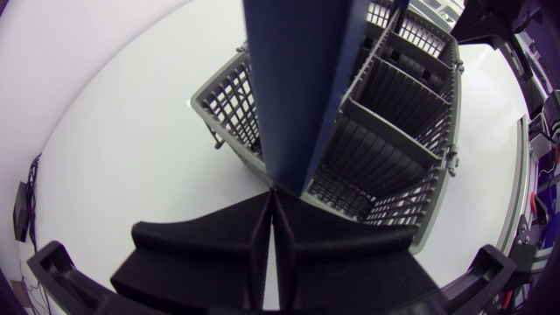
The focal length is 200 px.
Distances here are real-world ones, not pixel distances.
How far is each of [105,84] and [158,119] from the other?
0.853 feet

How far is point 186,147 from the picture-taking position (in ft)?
0.77

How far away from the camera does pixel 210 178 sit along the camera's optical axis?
214 millimetres

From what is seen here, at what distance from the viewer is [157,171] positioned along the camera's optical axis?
0.736ft

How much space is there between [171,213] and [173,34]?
1.231 ft

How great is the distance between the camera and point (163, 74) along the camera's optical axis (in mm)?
300

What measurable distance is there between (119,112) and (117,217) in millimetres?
189

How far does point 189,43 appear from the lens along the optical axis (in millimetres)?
329

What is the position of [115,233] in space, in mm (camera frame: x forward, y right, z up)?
(193, -222, -128)

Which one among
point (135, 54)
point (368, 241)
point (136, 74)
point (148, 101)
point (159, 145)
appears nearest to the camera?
point (368, 241)

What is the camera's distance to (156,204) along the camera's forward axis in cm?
20.7

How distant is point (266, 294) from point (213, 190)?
0.13m

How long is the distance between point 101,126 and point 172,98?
0.18 meters

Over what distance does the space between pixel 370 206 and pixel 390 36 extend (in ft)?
0.55

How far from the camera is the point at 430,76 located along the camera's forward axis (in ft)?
0.44

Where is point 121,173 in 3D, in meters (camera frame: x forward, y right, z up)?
(0.230, -0.223, -0.046)

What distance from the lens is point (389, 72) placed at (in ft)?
0.43

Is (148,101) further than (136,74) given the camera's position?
No

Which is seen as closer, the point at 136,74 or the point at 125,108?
the point at 125,108

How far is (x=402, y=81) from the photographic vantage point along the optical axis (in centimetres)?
12.8

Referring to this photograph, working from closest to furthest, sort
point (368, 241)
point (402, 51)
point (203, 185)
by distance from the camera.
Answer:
point (368, 241)
point (402, 51)
point (203, 185)

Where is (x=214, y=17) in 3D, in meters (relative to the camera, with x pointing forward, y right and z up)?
(0.362, -0.126, 0.278)

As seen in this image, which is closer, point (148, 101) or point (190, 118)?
point (190, 118)
